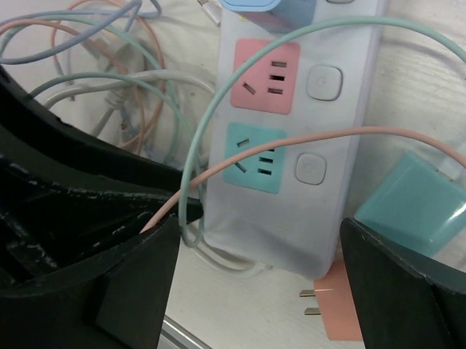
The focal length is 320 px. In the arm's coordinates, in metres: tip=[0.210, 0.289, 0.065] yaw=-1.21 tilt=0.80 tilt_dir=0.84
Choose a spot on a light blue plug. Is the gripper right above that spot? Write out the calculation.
Light blue plug: pixel (282, 11)
Where the gripper would land: (279, 213)
Gap right in the image ≈ 0.015 m
Gap up in the image ≈ 0.088 m
Image right, in the arm's axes = (cos(yaw), sin(yaw)) = (cos(-1.21), sin(-1.21)) = (0.353, -0.936)
Image up, in the arm's axes = (-sin(yaw), cos(yaw)) = (0.936, 0.353)
Move = gap right × image right + gap up × image up = 0.015 × (0.353, -0.936) + 0.088 × (0.936, 0.353) = (0.088, 0.017) m
Target = tip + move = (0.210, 0.289) + (0.088, 0.017) = (0.298, 0.306) m
Distance to move = √(0.088² + 0.017²) = 0.090 m
Lined up (within 0.02 m)? 0.090 ≥ 0.02, so no
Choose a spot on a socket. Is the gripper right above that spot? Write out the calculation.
Socket: pixel (266, 87)
Where the gripper would land: (279, 213)
Gap right in the image ≈ -0.006 m
Gap up in the image ≈ 0.065 m
Image right, in the arm's axes = (cos(yaw), sin(yaw)) = (cos(-1.21), sin(-1.21)) = (0.353, -0.936)
Image up, in the arm's axes = (-sin(yaw), cos(yaw)) = (0.936, 0.353)
Move = gap right × image right + gap up × image up = -0.006 × (0.353, -0.936) + 0.065 × (0.936, 0.353) = (0.059, 0.029) m
Target = tip + move = (0.210, 0.289) + (0.059, 0.029) = (0.269, 0.318) m
Distance to move = √(0.059² + 0.029²) = 0.066 m
Lined up (within 0.02 m)? 0.066 ≥ 0.02, so no
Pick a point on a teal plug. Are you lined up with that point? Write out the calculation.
Teal plug: pixel (419, 209)
Where the gripper would land: (279, 213)
Gap right in the image ≈ 0.067 m
Gap up in the image ≈ 0.009 m
Image right, in the arm's axes = (cos(yaw), sin(yaw)) = (cos(-1.21), sin(-1.21)) = (0.353, -0.936)
Image up, in the arm's axes = (-sin(yaw), cos(yaw)) = (0.936, 0.353)
Move = gap right × image right + gap up × image up = 0.067 × (0.353, -0.936) + 0.009 × (0.936, 0.353) = (0.032, -0.060) m
Target = tip + move = (0.210, 0.289) + (0.032, -0.060) = (0.242, 0.229) m
Distance to move = √(0.032² + (-0.060)²) = 0.068 m
Lined up (within 0.02 m)? 0.068 ≥ 0.02, so no
